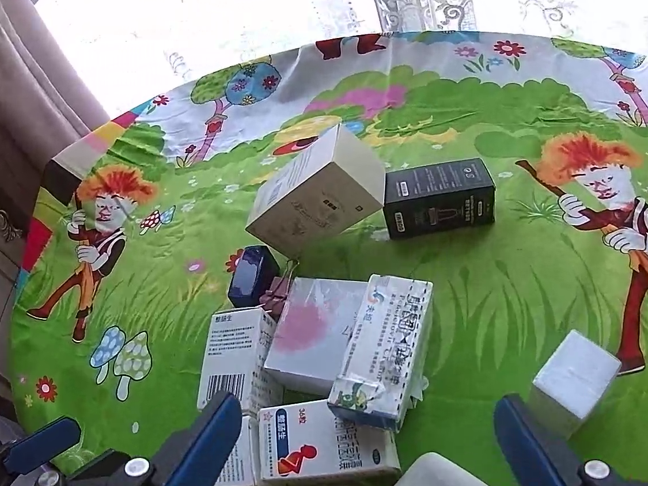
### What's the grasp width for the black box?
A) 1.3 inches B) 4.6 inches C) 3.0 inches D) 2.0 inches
D

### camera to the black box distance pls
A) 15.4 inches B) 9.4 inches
B

